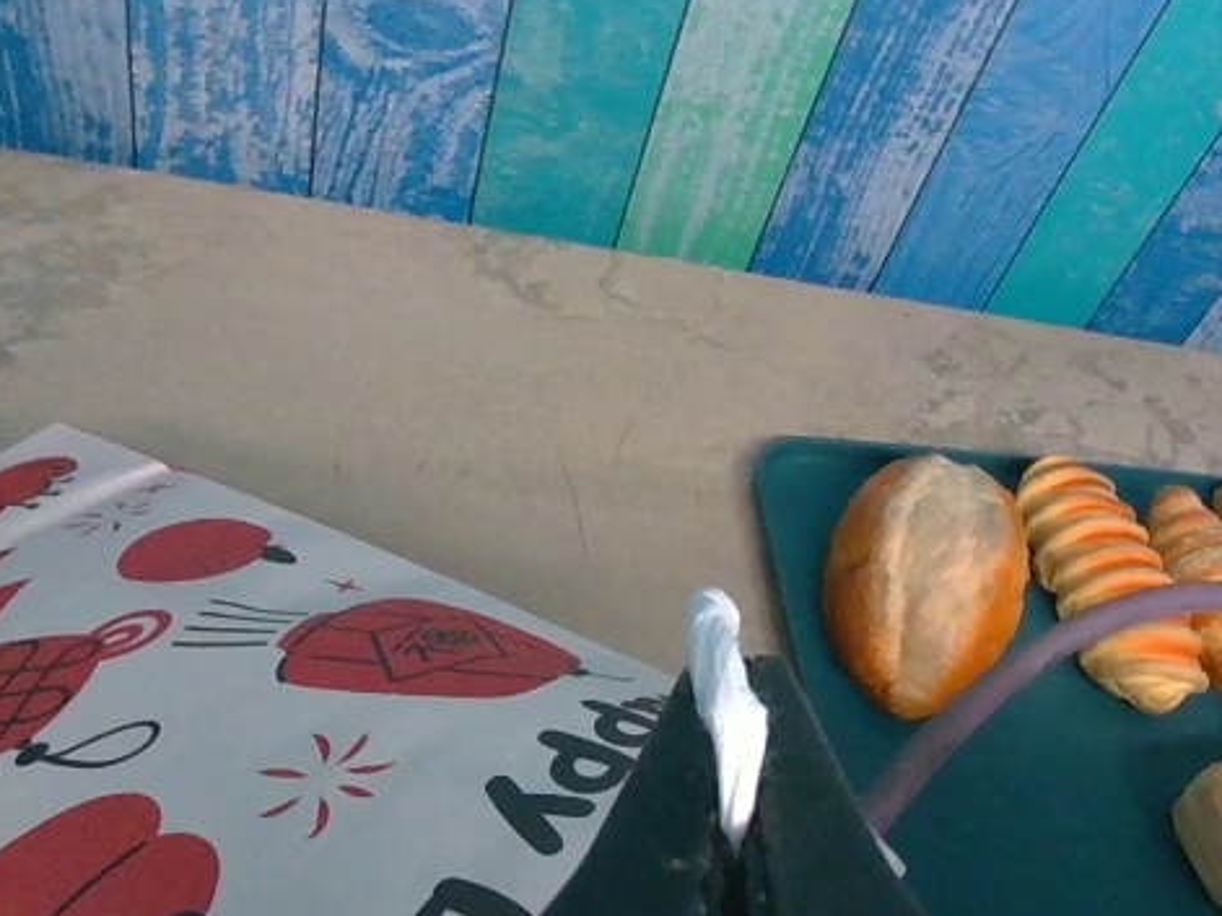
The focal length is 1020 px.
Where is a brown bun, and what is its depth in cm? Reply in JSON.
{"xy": [927, 556], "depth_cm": 45.7}
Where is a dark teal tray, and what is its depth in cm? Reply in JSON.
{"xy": [1039, 847], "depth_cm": 43.1}
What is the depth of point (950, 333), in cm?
70.0
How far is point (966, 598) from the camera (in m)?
0.448
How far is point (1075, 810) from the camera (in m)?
0.450
